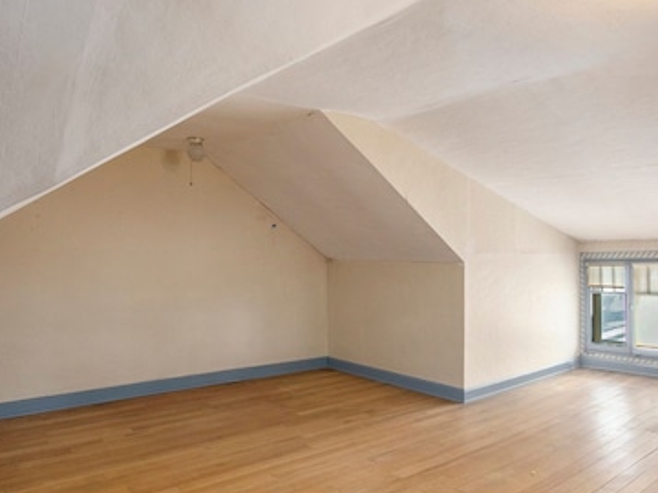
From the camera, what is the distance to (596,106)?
3.06 meters

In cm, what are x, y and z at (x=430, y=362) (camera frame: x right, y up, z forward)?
(105, -118, 514)

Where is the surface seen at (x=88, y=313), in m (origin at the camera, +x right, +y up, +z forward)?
(-2.24, -0.64, 5.13)

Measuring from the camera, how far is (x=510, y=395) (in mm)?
5012

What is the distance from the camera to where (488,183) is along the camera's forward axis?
4.88 metres

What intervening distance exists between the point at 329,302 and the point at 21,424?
3.37 m

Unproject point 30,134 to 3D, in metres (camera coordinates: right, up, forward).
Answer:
(-1.06, 0.40, 1.99)

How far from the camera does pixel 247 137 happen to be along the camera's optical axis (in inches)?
189

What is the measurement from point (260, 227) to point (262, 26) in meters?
4.36

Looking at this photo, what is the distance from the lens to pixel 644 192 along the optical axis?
4.23 meters

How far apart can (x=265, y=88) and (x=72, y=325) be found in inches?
123

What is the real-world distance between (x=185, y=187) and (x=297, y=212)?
1.18 metres

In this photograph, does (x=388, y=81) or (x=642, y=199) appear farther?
(x=642, y=199)

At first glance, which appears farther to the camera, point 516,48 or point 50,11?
point 516,48

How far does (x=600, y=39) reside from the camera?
238cm

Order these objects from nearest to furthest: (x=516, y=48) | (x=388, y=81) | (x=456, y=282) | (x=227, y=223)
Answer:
1. (x=516, y=48)
2. (x=388, y=81)
3. (x=456, y=282)
4. (x=227, y=223)

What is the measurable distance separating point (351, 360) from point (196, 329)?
182cm

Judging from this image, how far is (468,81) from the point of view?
299cm

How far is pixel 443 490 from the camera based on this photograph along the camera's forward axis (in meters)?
3.05

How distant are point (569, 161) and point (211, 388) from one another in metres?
4.20

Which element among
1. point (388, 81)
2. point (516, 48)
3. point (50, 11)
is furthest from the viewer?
point (388, 81)

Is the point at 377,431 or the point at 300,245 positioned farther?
the point at 300,245

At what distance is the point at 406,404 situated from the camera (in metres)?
4.85
